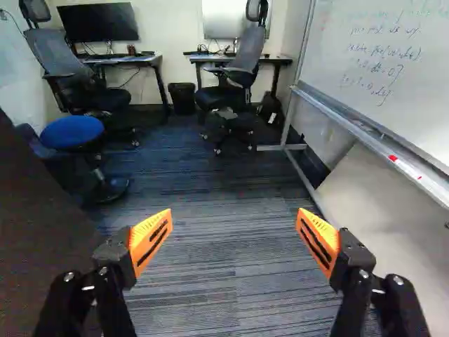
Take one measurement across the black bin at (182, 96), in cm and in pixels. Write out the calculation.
Real size ≈ 43.7 cm
Edges: (182, 83), (182, 114)
Apparent size = 114 − 83 = 31 px
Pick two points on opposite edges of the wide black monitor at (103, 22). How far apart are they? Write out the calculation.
Real size ≈ 83.9 cm
Edges: (63, 24), (135, 21)
Apparent size = √((135 − 63)² + (24 − 21)²) = 72 px
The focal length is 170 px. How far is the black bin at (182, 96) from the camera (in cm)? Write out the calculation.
Distance from the camera = focal length × real size / apparent size = 170 × 43.7 / 31 = 239.6 cm
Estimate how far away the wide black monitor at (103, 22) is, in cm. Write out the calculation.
Distance from the camera = focal length × real size / apparent size = 170 × 83.9 / 72 = 198.1 cm
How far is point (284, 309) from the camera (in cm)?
80.3
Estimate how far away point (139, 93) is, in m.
2.581
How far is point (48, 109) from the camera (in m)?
1.933
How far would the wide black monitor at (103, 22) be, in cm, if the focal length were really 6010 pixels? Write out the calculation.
Distance from the camera = focal length × real size / apparent size = 6010 × 83.9 / 72 = 7003.3 cm
